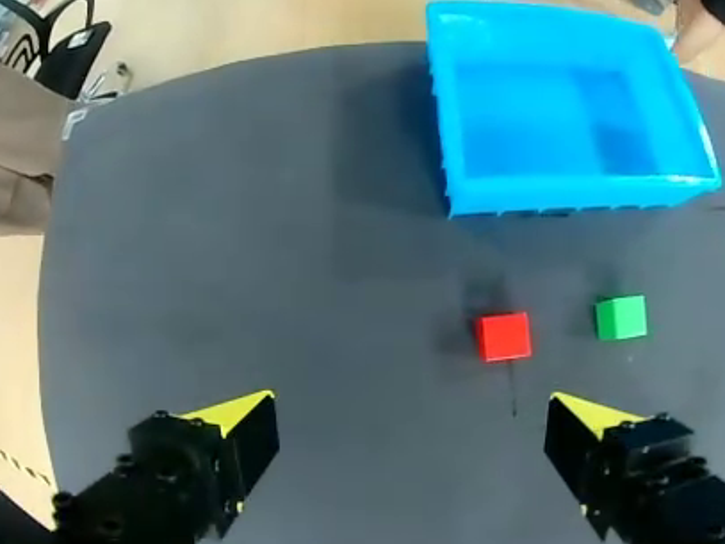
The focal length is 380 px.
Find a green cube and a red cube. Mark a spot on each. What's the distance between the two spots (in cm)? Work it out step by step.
Green cube: pixel (619, 316), depth ~ 23.8 cm
Red cube: pixel (501, 336), depth ~ 23.9 cm
Gap in the image plane ~ 9.0 cm
Depth gap = 23.9 - 23.8 = 0.1 cm
Distance = sqrt(gap in the image plane**2 + depth gap**2) = sqrt(9.0**2 + 0.1**2) = 9.0 cm
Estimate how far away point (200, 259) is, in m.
0.275
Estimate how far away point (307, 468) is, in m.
0.244
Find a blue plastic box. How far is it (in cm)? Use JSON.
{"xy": [565, 122], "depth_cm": 29.6}
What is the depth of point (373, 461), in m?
0.247
